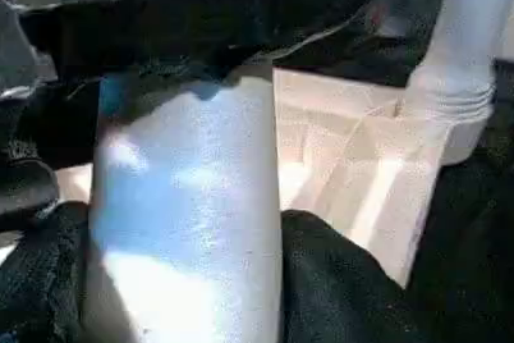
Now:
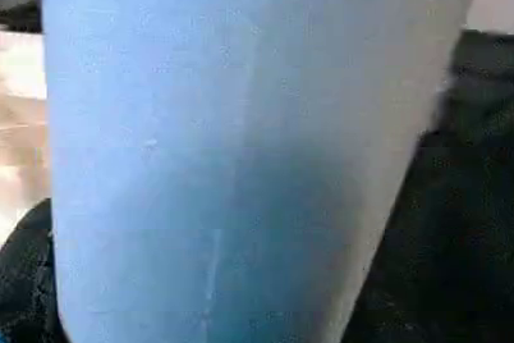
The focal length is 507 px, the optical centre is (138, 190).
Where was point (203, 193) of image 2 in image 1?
out of view
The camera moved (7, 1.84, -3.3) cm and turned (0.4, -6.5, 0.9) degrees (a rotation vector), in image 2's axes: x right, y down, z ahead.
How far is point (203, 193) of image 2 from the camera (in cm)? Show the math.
Same point in image 1: out of view, so can't triangulate
Depth by eye: about 5.2 cm
